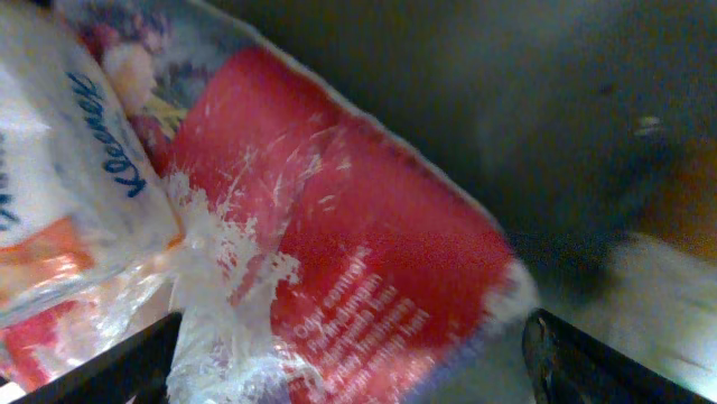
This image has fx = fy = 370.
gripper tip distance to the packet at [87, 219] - 6.5 centimeters.
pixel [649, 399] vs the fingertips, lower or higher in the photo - Lower.
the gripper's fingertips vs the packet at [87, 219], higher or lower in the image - Lower.
